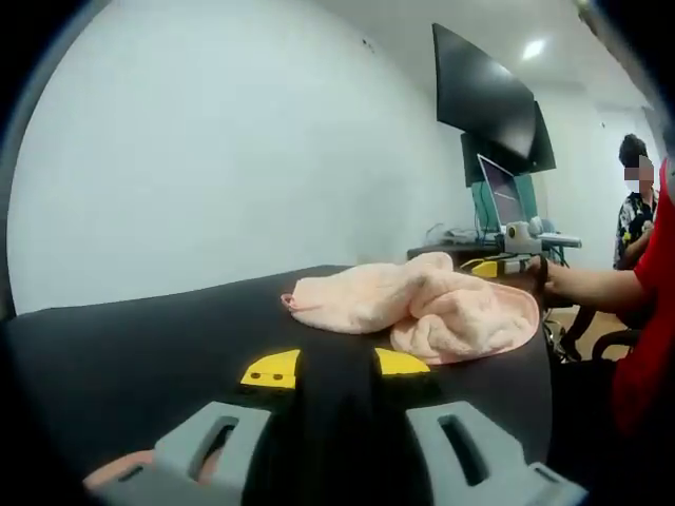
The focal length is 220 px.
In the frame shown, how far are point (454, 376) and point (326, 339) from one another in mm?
145

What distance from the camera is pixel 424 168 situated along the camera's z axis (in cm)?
135.2

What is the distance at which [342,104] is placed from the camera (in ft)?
2.776

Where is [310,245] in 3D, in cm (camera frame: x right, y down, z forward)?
(-11.3, -3.5, 78.6)

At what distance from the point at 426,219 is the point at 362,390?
4.438ft

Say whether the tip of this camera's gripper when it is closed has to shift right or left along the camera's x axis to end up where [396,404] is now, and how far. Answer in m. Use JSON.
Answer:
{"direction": "right", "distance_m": 0.021}

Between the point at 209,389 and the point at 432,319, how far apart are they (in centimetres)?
21.4

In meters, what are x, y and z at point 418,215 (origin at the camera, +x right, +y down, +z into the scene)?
(0.454, -0.236, 1.276)

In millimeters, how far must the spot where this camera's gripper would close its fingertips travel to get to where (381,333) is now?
141

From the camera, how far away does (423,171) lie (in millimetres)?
1336

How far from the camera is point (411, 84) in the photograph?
1309 millimetres

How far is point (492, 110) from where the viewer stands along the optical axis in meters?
0.498

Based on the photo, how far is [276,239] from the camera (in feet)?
2.284

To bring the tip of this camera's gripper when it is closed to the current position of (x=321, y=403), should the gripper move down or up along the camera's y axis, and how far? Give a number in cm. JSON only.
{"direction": "down", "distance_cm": 5.6}

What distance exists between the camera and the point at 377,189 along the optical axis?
39.44 inches

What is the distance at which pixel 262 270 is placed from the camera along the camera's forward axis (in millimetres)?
666

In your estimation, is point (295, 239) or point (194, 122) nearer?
point (194, 122)

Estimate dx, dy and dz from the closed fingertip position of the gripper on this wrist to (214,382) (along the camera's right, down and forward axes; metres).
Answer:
(-0.107, 0.059, 0.021)

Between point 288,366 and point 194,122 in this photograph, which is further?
point 194,122

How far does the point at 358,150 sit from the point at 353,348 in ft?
2.941

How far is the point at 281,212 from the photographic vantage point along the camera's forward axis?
70.1 centimetres

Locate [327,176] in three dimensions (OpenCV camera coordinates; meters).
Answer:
(-0.058, -0.299, 0.817)

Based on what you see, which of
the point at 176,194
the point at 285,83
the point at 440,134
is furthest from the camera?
the point at 440,134

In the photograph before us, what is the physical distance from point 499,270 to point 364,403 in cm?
33.9

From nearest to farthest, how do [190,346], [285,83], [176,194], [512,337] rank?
1. [512,337]
2. [190,346]
3. [176,194]
4. [285,83]

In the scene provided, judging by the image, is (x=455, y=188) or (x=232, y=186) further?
(x=455, y=188)

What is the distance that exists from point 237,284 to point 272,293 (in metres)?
0.180
